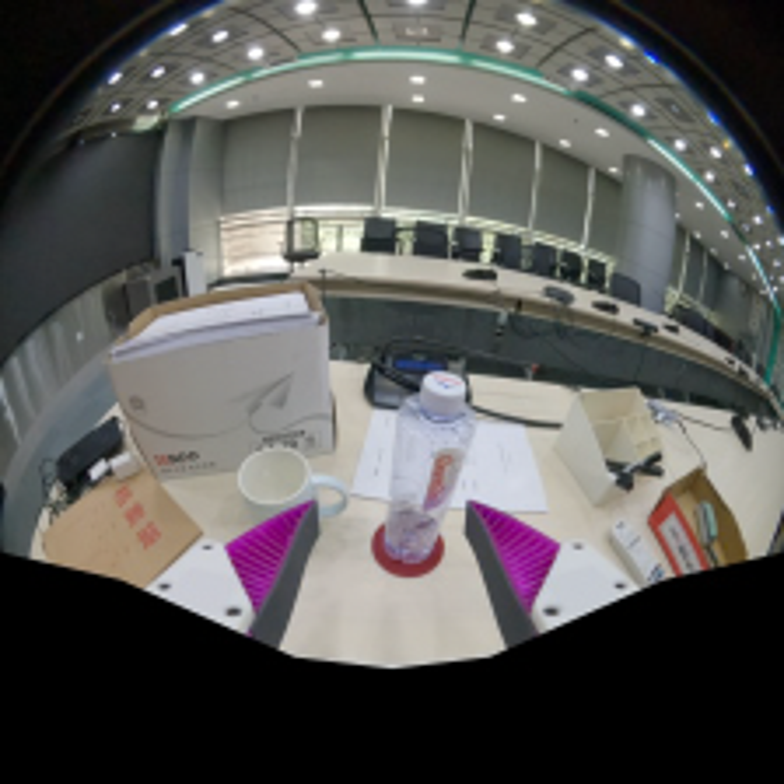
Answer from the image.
Would the bottle seen at (435,428) need a longer hook than the white cup seen at (274,481) to pull it in to the camera?
Answer: no
If a sonar at the camera pinged, whose echo would come back first, the white cup seen at (274,481) or the bottle seen at (435,428)?
Answer: the bottle
Which direction, left or right as seen in the image, should the bottle seen at (435,428) be nudged to get it farther from the white cup seen at (274,481)?
Answer: right
Between the white cup seen at (274,481) and the image centre, which has the smaller pixel x-coordinate, the object or the centre?
Answer: the object
